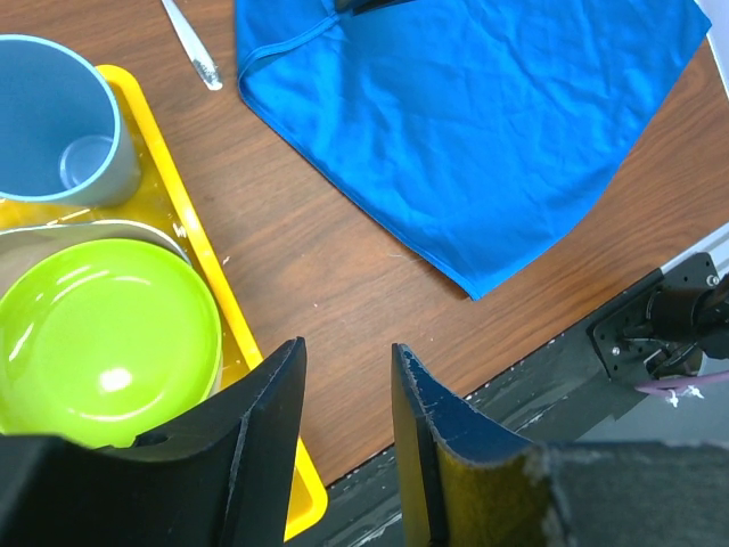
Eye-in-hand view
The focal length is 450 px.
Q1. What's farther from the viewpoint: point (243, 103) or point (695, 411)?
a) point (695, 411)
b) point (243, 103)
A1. a

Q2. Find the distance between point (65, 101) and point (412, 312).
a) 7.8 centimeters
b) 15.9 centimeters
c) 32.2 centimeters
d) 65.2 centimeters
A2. c

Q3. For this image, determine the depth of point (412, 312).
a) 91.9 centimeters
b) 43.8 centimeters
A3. b

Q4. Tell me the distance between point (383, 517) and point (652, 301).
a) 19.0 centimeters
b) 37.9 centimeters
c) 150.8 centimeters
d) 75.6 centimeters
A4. b

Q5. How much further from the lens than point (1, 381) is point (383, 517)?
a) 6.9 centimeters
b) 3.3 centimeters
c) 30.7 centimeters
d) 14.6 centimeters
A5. d

